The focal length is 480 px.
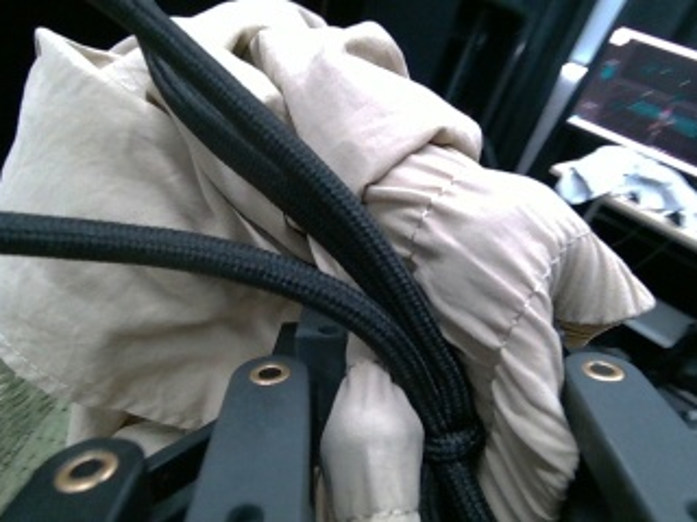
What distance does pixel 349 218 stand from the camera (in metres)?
0.07

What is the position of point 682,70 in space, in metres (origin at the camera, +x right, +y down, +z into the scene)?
(1.184, -0.675, 1.610)

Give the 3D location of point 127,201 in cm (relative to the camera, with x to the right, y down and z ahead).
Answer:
(-4.7, -1.3, 10.3)

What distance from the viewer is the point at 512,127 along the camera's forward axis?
211.5cm

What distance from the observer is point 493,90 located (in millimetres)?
2034

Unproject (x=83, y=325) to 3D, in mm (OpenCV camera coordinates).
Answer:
(-59, 14, 108)

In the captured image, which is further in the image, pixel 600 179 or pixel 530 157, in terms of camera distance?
pixel 530 157

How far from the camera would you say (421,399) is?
7.4cm

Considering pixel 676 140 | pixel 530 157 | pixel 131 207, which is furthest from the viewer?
pixel 530 157

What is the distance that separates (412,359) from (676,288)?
1.92m

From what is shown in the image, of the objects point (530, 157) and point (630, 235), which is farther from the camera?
point (530, 157)

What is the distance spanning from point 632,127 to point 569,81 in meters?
0.35

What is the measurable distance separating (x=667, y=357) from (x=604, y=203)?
55.3cm

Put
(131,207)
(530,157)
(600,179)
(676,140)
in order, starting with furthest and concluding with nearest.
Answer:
(530,157)
(676,140)
(600,179)
(131,207)

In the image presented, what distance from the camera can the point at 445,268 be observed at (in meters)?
0.07

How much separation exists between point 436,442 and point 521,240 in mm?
35

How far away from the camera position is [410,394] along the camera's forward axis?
7.4 cm

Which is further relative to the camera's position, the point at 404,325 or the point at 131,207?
the point at 131,207

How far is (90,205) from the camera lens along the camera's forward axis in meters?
0.10

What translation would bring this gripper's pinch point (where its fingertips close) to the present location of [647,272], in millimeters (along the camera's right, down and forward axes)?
(1069, 37, 1542)

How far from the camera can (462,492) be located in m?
0.07

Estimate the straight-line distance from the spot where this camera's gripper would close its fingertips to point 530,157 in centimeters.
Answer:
215.7

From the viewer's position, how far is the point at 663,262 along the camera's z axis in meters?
1.56

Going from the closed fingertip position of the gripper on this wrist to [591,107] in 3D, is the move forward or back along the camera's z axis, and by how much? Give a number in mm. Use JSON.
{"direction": "forward", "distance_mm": 1678}

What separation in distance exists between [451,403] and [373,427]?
15mm

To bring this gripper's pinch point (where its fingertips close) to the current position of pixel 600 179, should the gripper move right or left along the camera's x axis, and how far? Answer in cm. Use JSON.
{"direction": "right", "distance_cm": 73.0}
